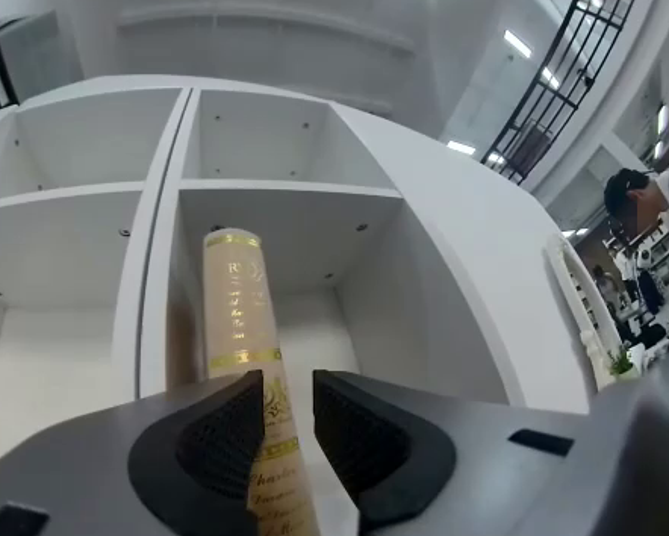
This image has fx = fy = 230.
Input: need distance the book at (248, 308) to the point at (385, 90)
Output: ~501.6 centimeters
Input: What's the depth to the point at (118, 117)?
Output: ~26.9 centimeters
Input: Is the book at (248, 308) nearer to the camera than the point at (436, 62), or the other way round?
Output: The book at (248, 308)
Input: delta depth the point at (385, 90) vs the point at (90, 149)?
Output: ~340.5 centimeters
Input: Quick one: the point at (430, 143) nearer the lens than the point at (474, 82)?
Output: Yes
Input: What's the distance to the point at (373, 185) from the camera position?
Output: ~33.1 centimeters
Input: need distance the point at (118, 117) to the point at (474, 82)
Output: ~541.3 centimeters
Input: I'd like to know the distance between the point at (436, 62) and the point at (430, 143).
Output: ~374.2 centimeters
